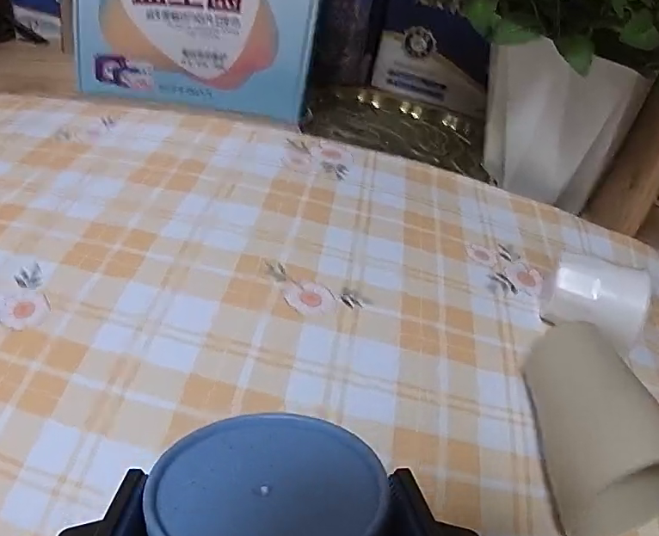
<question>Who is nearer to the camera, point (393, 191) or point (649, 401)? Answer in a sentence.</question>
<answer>That would be point (649, 401).</answer>
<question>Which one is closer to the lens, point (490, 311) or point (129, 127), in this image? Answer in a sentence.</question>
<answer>I'd say point (490, 311).</answer>
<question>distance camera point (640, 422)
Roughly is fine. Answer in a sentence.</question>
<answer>It's roughly 204 mm from the lens.</answer>
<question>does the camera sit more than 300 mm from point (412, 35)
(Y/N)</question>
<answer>Y.</answer>
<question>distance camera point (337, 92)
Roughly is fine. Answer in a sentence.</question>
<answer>The camera is 668 mm from point (337, 92).</answer>
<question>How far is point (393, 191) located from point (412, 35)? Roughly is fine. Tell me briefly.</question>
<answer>Looks like 342 mm.</answer>
